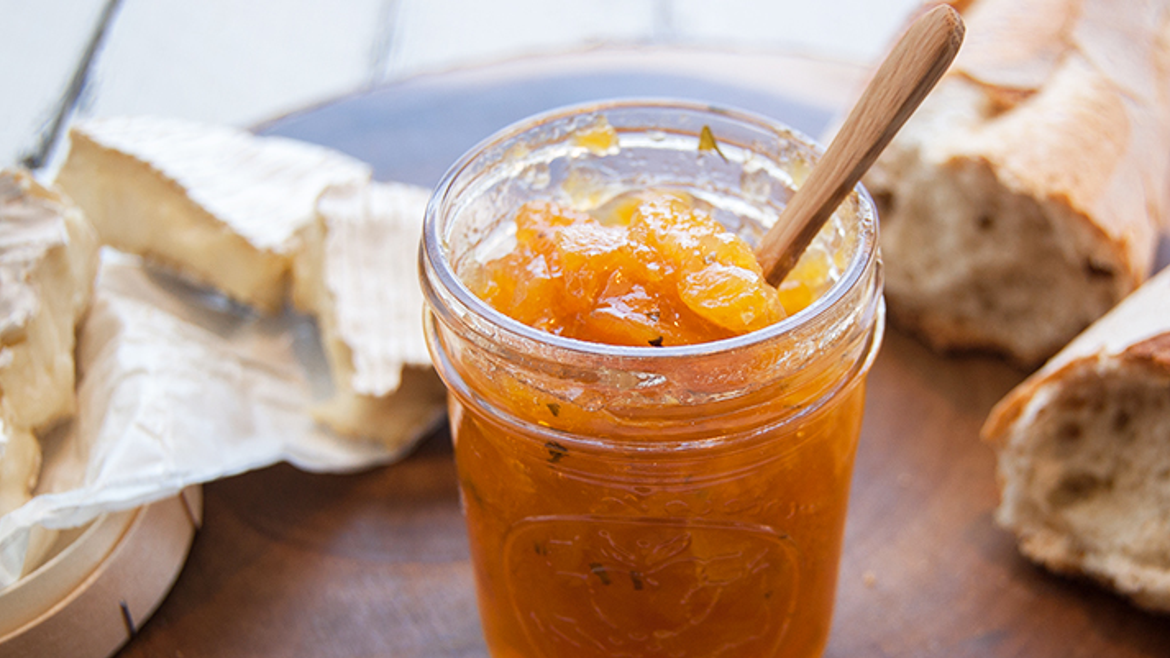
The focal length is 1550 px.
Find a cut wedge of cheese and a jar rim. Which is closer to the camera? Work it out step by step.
Cut wedge of cheese: at (204, 199), depth ~ 34.0 cm
Jar rim: at (626, 351), depth ~ 21.5 cm
Depths: 21.5 < 34.0
Closer to the camera: jar rim
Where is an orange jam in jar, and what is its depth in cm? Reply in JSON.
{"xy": [648, 417], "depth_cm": 22.3}
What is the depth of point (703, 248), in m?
0.227
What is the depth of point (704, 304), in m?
0.222
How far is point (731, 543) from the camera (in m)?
0.240
